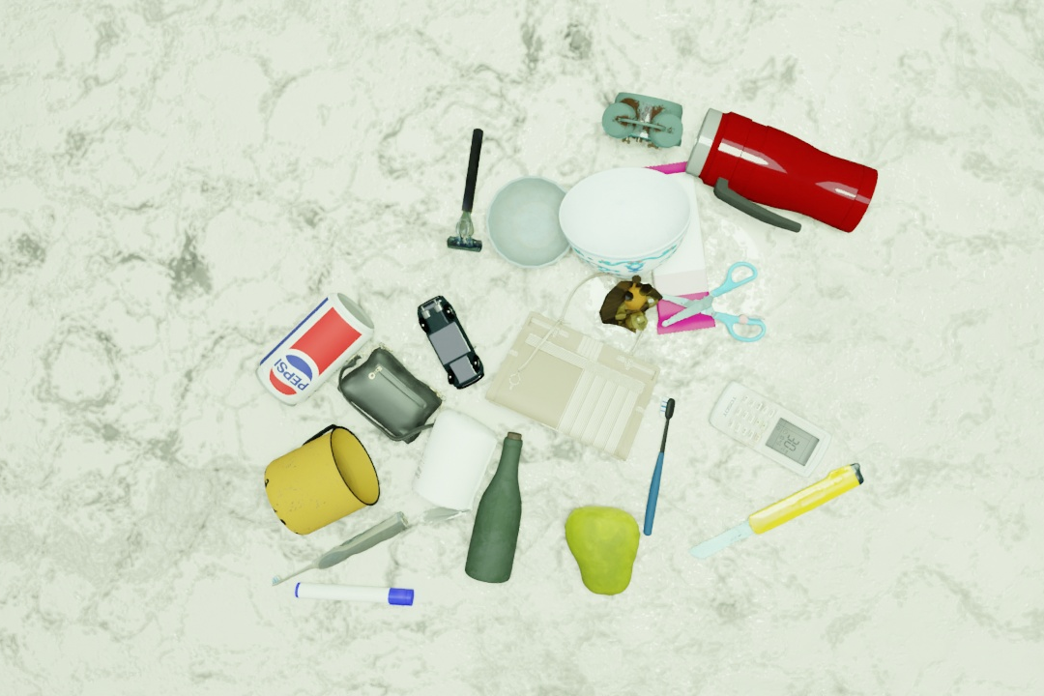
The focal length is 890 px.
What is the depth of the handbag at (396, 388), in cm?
103.8
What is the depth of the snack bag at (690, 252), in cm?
103.6
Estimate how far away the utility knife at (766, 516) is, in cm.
104.2
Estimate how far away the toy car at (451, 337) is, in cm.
104.6
